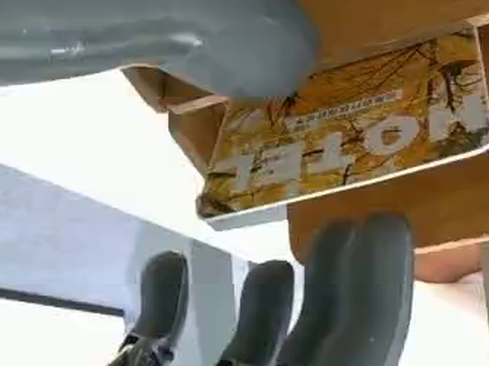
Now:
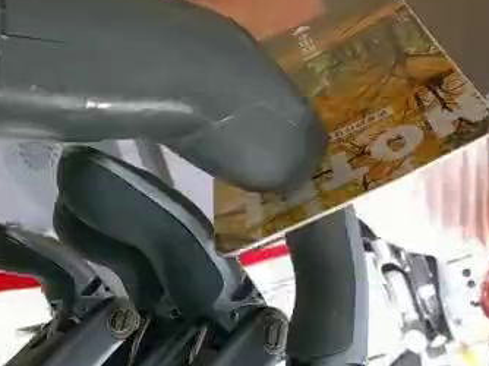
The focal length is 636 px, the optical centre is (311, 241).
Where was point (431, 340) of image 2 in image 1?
out of view
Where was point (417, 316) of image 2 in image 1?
out of view
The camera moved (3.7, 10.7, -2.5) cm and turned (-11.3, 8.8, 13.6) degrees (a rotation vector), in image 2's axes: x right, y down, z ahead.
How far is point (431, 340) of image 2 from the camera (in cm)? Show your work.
Same point in image 1: out of view, so can't triangulate
Estimated depth ≈ 224.5 cm
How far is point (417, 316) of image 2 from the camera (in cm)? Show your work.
Same point in image 1: out of view, so can't triangulate
Estimated depth ≈ 225.4 cm
